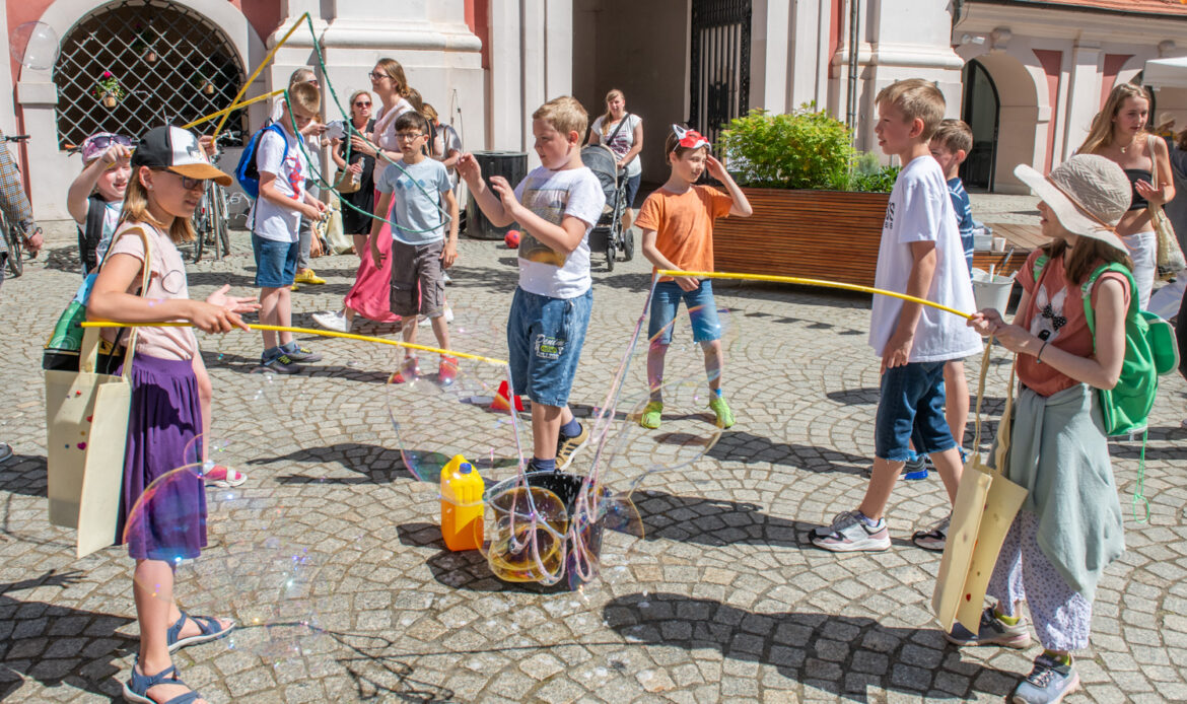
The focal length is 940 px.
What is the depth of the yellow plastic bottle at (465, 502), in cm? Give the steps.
Opposite edges: (462, 454), (462, 551)
Actual size ≈ 37.1 cm
Apparent size = 551 - 454 = 97 px
Distance from the camera = focal length * actual size / apparent size = 940 * 37.1 / 97 = 359.5 cm
